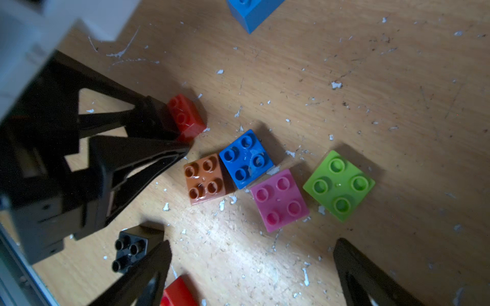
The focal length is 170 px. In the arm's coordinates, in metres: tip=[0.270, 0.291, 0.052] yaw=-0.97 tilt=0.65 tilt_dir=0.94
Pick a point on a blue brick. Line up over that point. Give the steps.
Blue brick: at (247, 162)
Spot straight below the gripper: (262, 227)
Gap right in the image ~ -0.007 m
Gap up in the image ~ 0.048 m
Image right, in the arm's axes = (cos(yaw), sin(yaw)) = (cos(-0.97), sin(-0.97)) = (0.565, -0.825)
Image up, in the arm's axes = (-sin(yaw), cos(yaw)) = (0.825, 0.565)
Move = gap right * image right + gap up * image up = -0.007 * (0.565, -0.825) + 0.048 * (0.825, 0.565) = (0.036, 0.033) m
New position = tip + move = (0.270, 0.291) + (0.036, 0.033) = (0.306, 0.324) m
Length of the move = sqrt(0.036**2 + 0.033**2) = 0.049 m
Lined up before the move (within 0.02 m)? 0.049 >= 0.02, so no
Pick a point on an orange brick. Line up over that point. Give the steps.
Orange brick: at (203, 172)
Spot straight below the gripper: (262, 227)
Gap right in the image ~ -0.044 m
Gap up in the image ~ 0.040 m
Image right, in the arm's axes = (cos(yaw), sin(yaw)) = (cos(-0.97), sin(-0.97)) = (0.565, -0.825)
Image up, in the arm's axes = (-sin(yaw), cos(yaw)) = (0.825, 0.565)
Move = gap right * image right + gap up * image up = -0.044 * (0.565, -0.825) + 0.040 * (0.825, 0.565) = (0.008, 0.059) m
New position = tip + move = (0.270, 0.291) + (0.008, 0.059) = (0.278, 0.350) m
Length of the move = sqrt(0.008**2 + 0.059**2) = 0.060 m
Lined up before the move (within 0.02 m)? 0.060 >= 0.02, so no
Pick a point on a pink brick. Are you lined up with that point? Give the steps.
Pink brick: at (278, 198)
Spot straight below the gripper: (262, 227)
Gap right in the image ~ 0.014 m
Gap up in the image ~ 0.024 m
Image right, in the arm's axes = (cos(yaw), sin(yaw)) = (cos(-0.97), sin(-0.97)) = (0.565, -0.825)
Image up, in the arm's axes = (-sin(yaw), cos(yaw)) = (0.825, 0.565)
Move = gap right * image right + gap up * image up = 0.014 * (0.565, -0.825) + 0.024 * (0.825, 0.565) = (0.028, 0.002) m
New position = tip + move = (0.270, 0.291) + (0.028, 0.002) = (0.298, 0.293) m
Length of the move = sqrt(0.028**2 + 0.002**2) = 0.028 m
Lined up (within 0.02 m)? 0.028 >= 0.02, so no
